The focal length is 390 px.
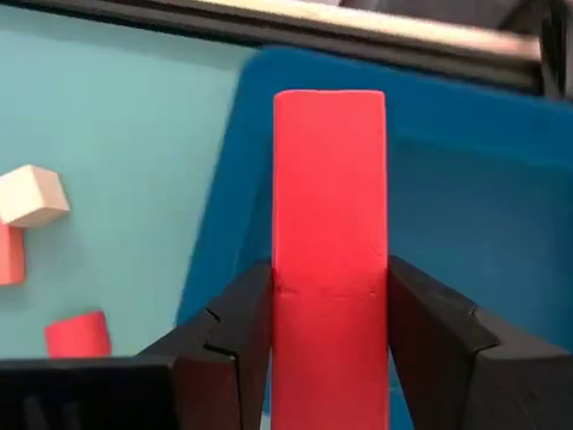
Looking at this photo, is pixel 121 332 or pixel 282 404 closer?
pixel 282 404

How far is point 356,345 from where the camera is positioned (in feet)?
0.303

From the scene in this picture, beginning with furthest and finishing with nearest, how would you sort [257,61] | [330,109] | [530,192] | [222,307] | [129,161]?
1. [129,161]
2. [530,192]
3. [257,61]
4. [330,109]
5. [222,307]

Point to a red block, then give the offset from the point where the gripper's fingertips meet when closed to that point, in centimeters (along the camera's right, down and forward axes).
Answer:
(328, 227), offset (-0.4, -1.5, -1.4)

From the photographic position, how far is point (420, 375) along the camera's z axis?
0.259 ft

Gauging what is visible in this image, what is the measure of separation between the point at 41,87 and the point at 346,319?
31.2 cm

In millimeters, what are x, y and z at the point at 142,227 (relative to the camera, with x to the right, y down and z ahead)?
(-101, 9, 278)

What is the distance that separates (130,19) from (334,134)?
10.14 inches

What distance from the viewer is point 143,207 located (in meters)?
0.280

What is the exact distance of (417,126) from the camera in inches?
9.89

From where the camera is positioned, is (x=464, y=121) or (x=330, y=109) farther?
(x=464, y=121)

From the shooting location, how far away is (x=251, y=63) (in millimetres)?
211

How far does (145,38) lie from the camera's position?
0.962ft

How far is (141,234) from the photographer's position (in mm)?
278

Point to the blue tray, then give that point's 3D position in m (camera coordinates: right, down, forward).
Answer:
[516, 227], at (0.152, 0.008, 0.250)

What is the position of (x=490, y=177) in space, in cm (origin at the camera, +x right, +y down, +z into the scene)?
(13.6, -2.5, 25.5)

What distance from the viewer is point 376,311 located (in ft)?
0.305

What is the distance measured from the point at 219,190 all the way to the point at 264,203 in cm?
5.8

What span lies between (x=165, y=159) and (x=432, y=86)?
0.604 feet
